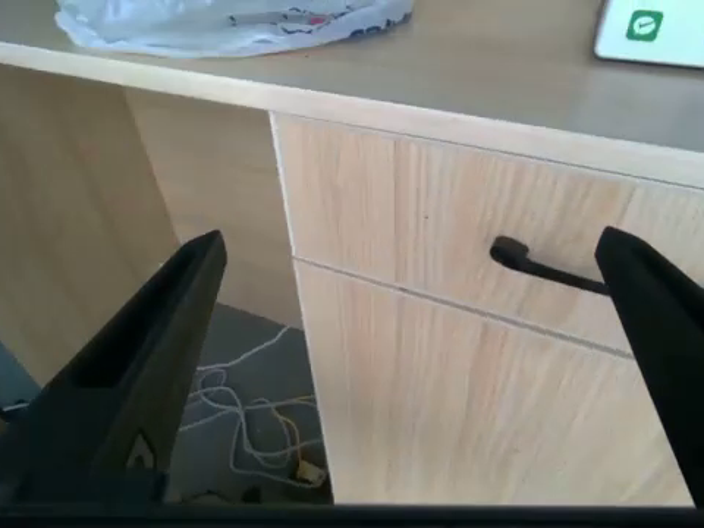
how far away is the point at (x=691, y=395) from the camera in this shot
[cm]
8.0 cm
Which sits in front relative to the camera, the point at (x=539, y=358) or the point at (x=50, y=188)?
the point at (x=539, y=358)
Does the point at (x=27, y=197) or the point at (x=453, y=338) sit farther from the camera?
the point at (x=27, y=197)
